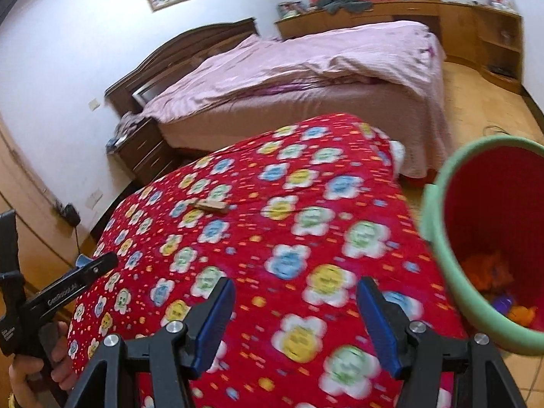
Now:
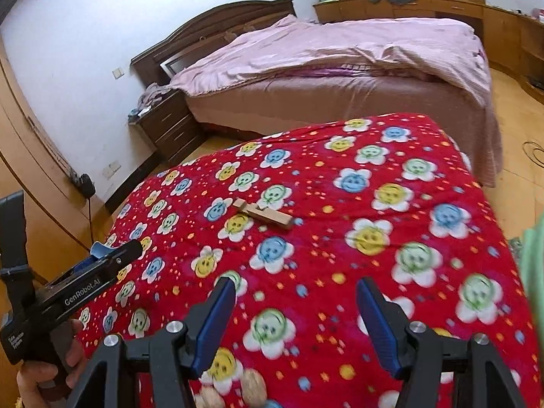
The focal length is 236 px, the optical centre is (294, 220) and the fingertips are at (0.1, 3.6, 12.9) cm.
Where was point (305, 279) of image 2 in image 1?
[233, 243]
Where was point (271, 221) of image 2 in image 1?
[214, 209]
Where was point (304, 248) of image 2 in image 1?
[234, 223]
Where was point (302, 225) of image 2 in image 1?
[235, 209]
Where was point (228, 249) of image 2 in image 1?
[185, 233]
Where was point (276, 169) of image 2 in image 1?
[222, 174]
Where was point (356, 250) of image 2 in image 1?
[269, 219]
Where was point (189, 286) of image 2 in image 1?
[158, 263]
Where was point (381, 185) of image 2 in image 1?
[293, 172]
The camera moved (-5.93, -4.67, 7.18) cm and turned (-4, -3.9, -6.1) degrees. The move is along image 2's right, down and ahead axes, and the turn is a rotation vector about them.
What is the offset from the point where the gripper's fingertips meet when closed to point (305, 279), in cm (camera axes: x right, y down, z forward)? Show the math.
Same point in image 1: (233, 243)
Lens distortion: small
Corrected for the turn = (233, 243) rotated by (4, 3.9, 6.1) degrees = (249, 221)
Shift in y = 221 - 279 = -58 px
Pixels from centre = 221 - 220 = 1 px
Depth = (focal length * move down - pixels from centre * move ahead) / shift = (236 * (-4.67) - 1 * 7.18) / (-58) = (-1102.12 - 7.18) / (-58) = -1109.3 / (-58) = 19.1 cm
Right of the camera = (x - centre x) * depth / focal length = (305 - 294) * 19.1 / 236 = 0.9 cm
Down from the camera = (y - centre y) * depth / focal length = (279 - 220) * 19.1 / 236 = 4.8 cm
From the fingertips = (right, down, depth) - fingertips = (0.9, 4.8, 19.1) - (0.1, 3.6, 12.9) = (0.8, 1.2, 6.2) cm
Would closing now pinch that exact spot? no
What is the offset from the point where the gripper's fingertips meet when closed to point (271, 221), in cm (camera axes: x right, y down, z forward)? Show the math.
Same point in image 1: (214, 209)
Lens distortion: too large to triangulate
Depth by eye: about 23.3 cm
Right of the camera = (x - centre x) * depth / focal length = (271 - 294) * 23.3 / 236 = -2.3 cm
Down from the camera = (y - centre y) * depth / focal length = (221 - 220) * 23.3 / 236 = 0.1 cm
From the fingertips = (right, down, depth) - fingertips = (-2.3, 0.1, 23.3) - (0.1, 3.6, 12.9) = (-2.4, -3.5, 10.4) cm
Would closing now pinch that exact spot? no
